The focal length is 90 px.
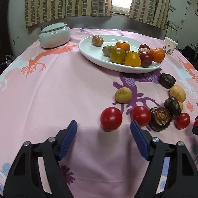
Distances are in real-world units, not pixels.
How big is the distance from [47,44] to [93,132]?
0.347 metres

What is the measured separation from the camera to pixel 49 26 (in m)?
0.253

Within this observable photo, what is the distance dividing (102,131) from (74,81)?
111 millimetres

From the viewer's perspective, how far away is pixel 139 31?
2.583 ft

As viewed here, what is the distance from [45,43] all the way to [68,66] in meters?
0.191

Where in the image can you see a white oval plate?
[97,58]

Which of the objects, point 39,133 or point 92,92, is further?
point 92,92

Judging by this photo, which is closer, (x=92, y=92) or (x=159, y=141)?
(x=159, y=141)

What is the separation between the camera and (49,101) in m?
0.147

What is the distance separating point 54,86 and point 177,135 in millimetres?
254

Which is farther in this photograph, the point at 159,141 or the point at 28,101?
the point at 28,101

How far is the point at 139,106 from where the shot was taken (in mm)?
128

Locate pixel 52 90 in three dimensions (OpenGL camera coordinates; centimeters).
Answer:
(-8.9, 1.6, -16.3)

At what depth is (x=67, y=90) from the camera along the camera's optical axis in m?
0.165

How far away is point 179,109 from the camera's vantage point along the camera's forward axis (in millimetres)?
110

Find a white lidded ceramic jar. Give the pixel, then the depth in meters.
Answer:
(55, 36), 0.258 meters

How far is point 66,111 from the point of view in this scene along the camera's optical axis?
0.458 feet

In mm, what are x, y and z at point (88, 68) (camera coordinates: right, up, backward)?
(-25, 71, -205)

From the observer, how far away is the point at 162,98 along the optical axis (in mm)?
165
